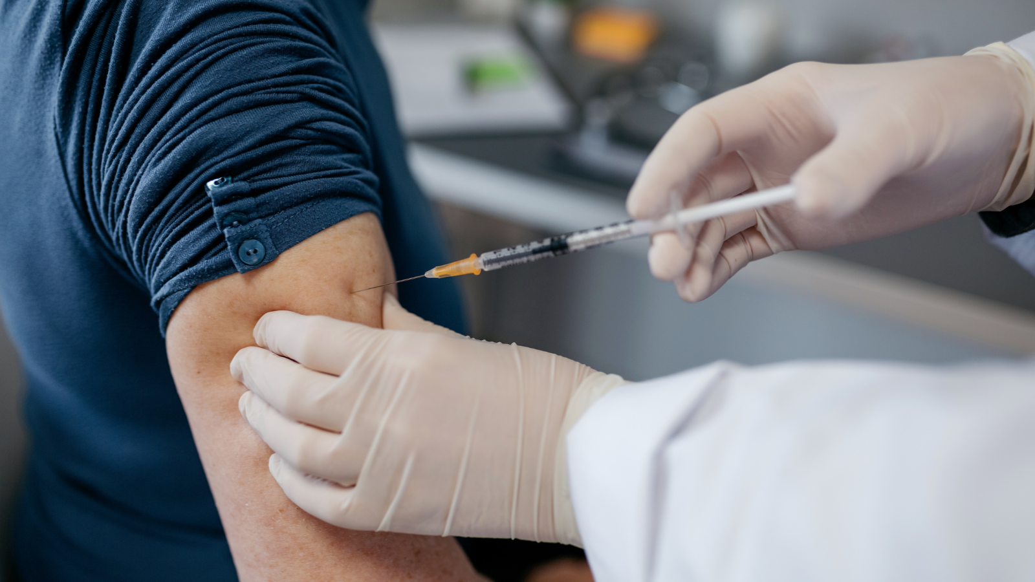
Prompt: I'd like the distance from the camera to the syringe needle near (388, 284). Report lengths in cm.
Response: Roughly 33.0 cm

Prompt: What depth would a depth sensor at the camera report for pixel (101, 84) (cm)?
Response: Roughly 29.3 cm

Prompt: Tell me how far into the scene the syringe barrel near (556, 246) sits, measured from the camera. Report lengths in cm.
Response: Roughly 33.1 cm

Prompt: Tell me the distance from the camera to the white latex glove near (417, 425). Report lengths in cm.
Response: Roughly 29.6 cm

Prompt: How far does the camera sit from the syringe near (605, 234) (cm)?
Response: Roughly 31.6 cm

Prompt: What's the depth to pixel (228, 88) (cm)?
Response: Roughly 28.9 cm

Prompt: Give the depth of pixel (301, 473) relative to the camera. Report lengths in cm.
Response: Roughly 29.9 cm

